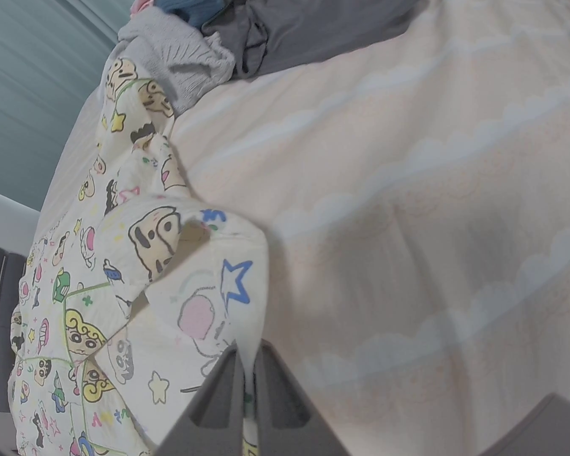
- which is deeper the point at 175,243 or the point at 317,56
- The point at 317,56.
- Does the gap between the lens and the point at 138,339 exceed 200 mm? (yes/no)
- No.
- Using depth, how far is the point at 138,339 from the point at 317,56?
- 272 mm.
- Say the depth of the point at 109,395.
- 109 mm.
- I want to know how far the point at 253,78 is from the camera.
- 187 mm.
